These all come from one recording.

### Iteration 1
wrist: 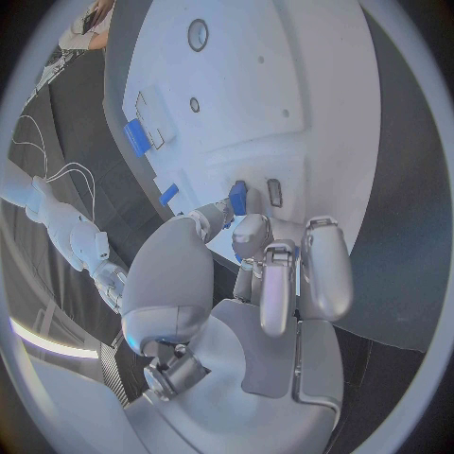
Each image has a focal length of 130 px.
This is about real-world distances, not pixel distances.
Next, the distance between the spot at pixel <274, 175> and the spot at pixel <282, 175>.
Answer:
The Euclidean distance from the spot at pixel <274, 175> to the spot at pixel <282, 175> measures 8 mm.
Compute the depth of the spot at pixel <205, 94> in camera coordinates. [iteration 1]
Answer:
The depth of the spot at pixel <205, 94> is 85 mm.
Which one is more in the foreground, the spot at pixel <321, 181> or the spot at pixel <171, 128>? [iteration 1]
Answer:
Between the spot at pixel <321, 181> and the spot at pixel <171, 128>, the lens is nearest to the spot at pixel <321, 181>.

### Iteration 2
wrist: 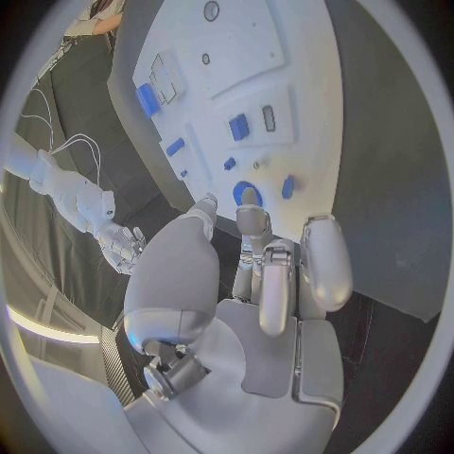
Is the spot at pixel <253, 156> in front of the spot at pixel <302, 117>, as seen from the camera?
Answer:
no
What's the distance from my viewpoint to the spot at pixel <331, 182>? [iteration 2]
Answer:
The depth of the spot at pixel <331, 182> is 121 mm.
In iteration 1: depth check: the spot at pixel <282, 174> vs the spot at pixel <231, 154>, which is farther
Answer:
Ranking the spot at pixel <282, 174> and the spot at pixel <231, 154> by depth, the farther comes out as the spot at pixel <231, 154>.
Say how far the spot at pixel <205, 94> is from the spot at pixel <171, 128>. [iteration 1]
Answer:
The distance separating the spot at pixel <205, 94> and the spot at pixel <171, 128> is roughly 83 mm.
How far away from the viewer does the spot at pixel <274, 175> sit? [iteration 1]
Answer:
The scene depth at the spot at pixel <274, 175> is 98 mm.
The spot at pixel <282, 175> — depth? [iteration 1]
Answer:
The spot at pixel <282, 175> is at a depth of 92 mm.
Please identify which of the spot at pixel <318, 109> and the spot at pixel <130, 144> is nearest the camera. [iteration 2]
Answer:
Checking the spot at pixel <318, 109> against the spot at pixel <130, 144>, the one with less depth is the spot at pixel <318, 109>.
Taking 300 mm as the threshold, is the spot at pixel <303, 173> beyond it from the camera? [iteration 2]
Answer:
no
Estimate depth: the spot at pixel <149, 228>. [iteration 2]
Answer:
The spot at pixel <149, 228> lies at roughly 1093 mm from the camera.
